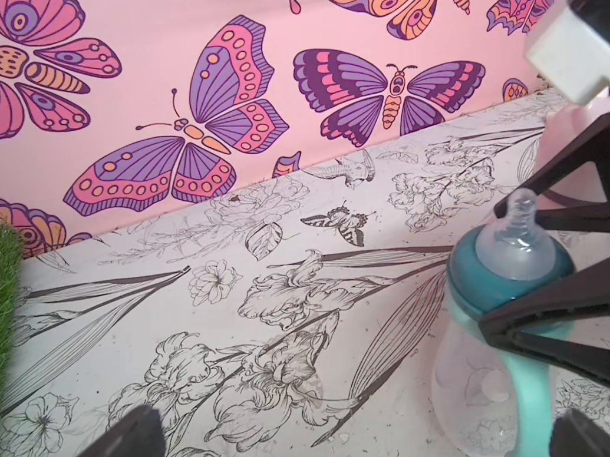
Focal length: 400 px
Q: Where is the teal baby bottle @ (524, 260) left-right relative to the gripper fingers, and how far?
Options: left by 3 inches | right by 3 inches
A: right by 3 inches
Q: Work out how far the teal baby bottle @ (524, 260) is from the camera's viewpoint.
Options: 4 inches | 15 inches | 2 inches | 8 inches
A: 8 inches
